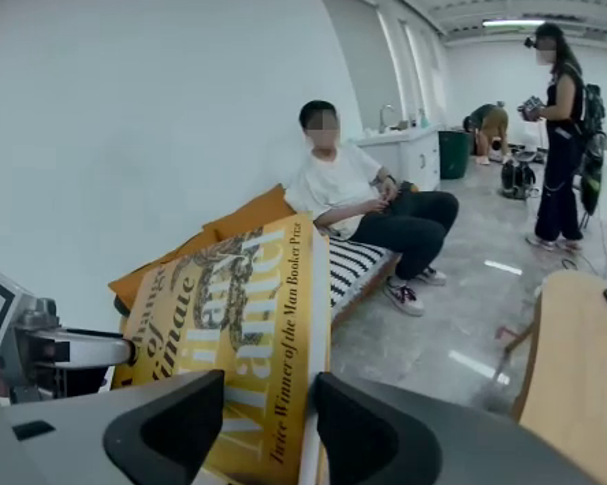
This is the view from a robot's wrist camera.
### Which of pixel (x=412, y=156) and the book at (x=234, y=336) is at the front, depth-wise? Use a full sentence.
In the depth comparison of pixel (x=412, y=156) and the book at (x=234, y=336), the closer one is the book at (x=234, y=336).

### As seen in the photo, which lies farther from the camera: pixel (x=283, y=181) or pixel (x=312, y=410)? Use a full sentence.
Between pixel (x=283, y=181) and pixel (x=312, y=410), the one lying at greater depth is pixel (x=283, y=181).

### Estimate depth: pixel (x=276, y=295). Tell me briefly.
Pixel (x=276, y=295) is at a depth of 10.3 cm.

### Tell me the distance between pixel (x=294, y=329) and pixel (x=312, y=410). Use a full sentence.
A straight line from pixel (x=294, y=329) to pixel (x=312, y=410) would be 3.9 cm long.

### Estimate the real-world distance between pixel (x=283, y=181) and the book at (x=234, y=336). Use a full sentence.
The distance from pixel (x=283, y=181) to the book at (x=234, y=336) is 131.6 cm.

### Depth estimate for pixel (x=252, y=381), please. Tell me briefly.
Pixel (x=252, y=381) appears at a camera distance of 8.4 cm.

